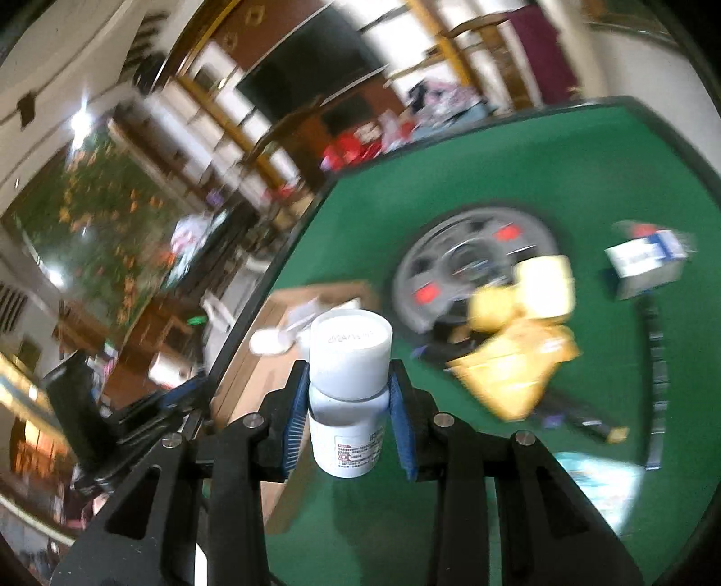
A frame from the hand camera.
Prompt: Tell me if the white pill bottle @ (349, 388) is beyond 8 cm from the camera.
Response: yes

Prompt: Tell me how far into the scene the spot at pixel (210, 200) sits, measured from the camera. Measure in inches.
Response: 115.3

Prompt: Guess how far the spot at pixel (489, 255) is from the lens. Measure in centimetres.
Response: 28.2

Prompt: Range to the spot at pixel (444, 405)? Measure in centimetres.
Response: 21.8

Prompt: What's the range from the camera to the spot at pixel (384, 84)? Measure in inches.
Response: 64.8

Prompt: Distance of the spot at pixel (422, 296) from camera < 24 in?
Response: yes

